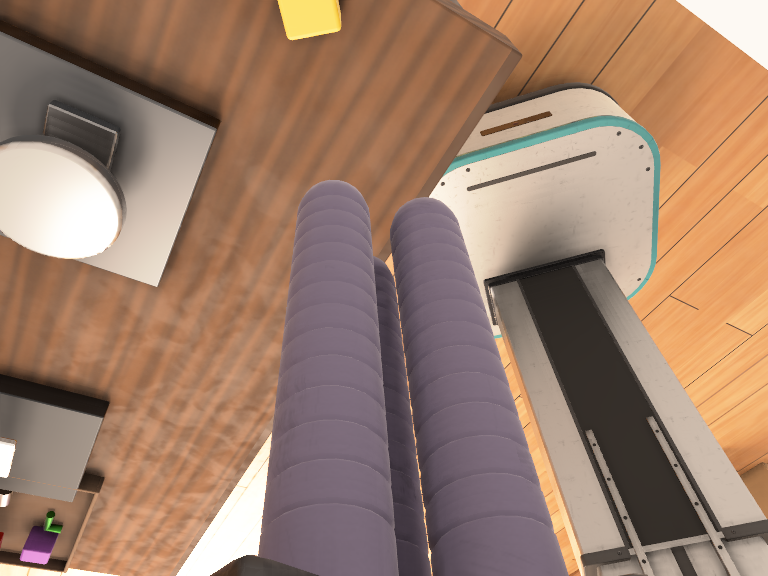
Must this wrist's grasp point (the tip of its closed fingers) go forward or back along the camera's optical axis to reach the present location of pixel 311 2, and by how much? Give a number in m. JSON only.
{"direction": "forward", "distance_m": 0.181}

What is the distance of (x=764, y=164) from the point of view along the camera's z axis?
1.36m

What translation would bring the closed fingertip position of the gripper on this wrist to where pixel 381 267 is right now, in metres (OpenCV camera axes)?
(0.002, 0.010, -0.004)

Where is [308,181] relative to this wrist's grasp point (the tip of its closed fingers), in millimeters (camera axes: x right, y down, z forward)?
(-57, -69, 291)

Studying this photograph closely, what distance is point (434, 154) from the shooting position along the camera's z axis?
42.4 centimetres

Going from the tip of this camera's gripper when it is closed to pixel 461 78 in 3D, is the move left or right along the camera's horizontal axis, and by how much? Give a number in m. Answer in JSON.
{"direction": "right", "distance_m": 0.058}

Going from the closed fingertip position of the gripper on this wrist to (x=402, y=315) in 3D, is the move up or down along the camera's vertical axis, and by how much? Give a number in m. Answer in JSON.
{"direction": "down", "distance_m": 0.021}

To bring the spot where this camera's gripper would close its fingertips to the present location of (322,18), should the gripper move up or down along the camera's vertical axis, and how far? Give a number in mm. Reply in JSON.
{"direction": "up", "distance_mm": 146}

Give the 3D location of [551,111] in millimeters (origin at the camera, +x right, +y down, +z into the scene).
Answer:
(328, -345, 1065)

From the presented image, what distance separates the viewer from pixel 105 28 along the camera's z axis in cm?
35.3

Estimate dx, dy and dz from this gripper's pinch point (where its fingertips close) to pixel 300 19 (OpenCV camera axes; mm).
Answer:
(-47, -145, 186)

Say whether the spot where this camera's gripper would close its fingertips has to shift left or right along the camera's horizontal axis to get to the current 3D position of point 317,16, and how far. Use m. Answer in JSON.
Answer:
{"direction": "left", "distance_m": 0.037}

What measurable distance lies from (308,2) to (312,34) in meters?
0.02

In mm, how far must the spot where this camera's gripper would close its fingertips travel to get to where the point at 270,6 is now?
278

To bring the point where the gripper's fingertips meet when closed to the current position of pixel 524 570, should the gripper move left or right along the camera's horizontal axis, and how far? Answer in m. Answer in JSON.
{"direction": "right", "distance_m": 0.019}

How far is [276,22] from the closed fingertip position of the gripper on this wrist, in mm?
278

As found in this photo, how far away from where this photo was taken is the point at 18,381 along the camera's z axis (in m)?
0.55

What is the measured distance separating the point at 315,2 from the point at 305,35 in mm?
20

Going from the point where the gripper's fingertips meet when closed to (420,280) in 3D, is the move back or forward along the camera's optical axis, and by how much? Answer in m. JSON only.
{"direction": "back", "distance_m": 0.034}

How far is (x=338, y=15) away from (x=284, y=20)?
0.107 feet
